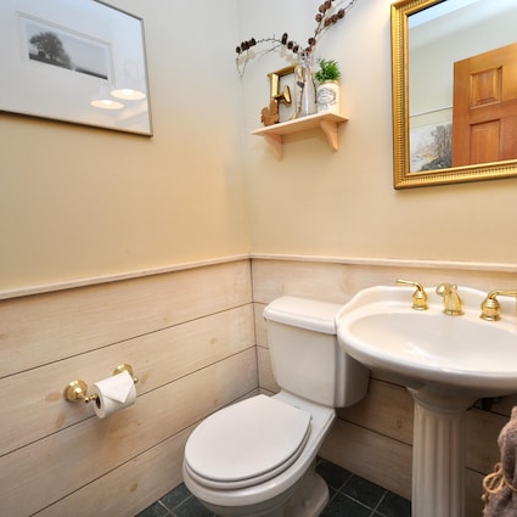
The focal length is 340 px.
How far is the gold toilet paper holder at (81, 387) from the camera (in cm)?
111.2
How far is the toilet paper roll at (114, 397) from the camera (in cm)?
111.9
